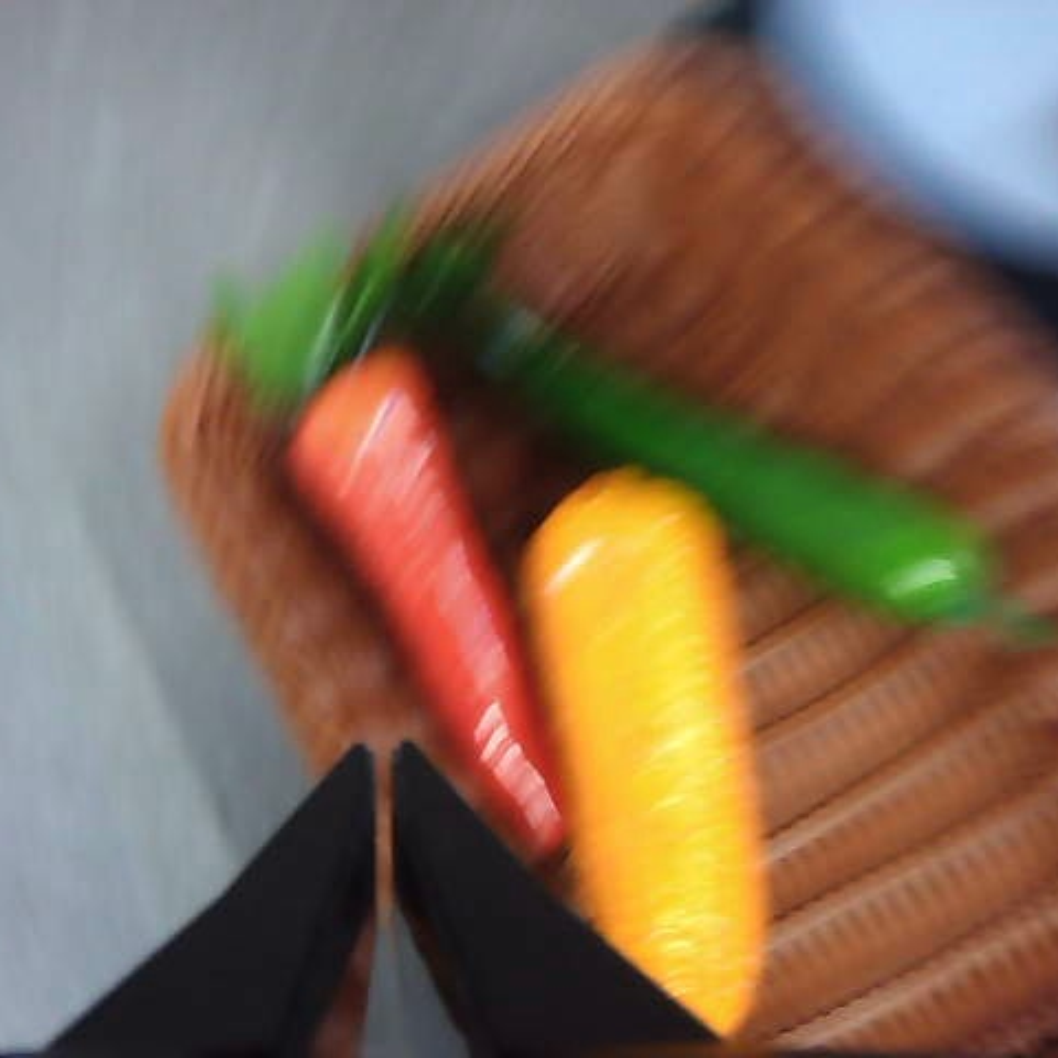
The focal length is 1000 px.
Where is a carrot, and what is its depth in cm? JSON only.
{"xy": [424, 583], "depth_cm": 27.3}
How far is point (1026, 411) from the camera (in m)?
0.227
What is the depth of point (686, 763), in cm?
23.6
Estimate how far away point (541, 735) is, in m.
0.275
